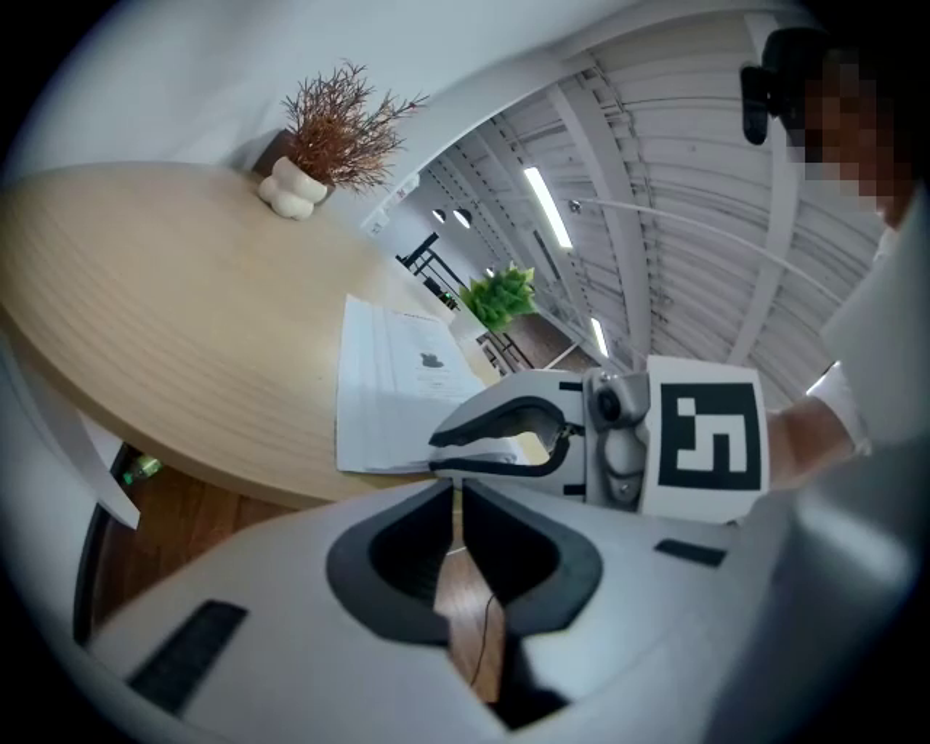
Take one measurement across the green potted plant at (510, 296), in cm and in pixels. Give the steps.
Real size ≈ 18.7 cm
Opposite edges: (471, 311), (532, 288)
Size in the image = sqrt((532 - 471)^2 + (311 - 288)^2) = 65 px
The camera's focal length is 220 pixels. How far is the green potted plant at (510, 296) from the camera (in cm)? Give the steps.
Distance = focal length * real size / size in the image = 220 * 18.7 / 65 = 63.3 cm
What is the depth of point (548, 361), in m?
4.221
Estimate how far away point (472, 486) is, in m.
0.100
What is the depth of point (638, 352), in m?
3.239
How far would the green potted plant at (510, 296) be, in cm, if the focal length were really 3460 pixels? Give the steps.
Distance = focal length * real size / size in the image = 3460 * 18.7 / 65 = 995.4 cm
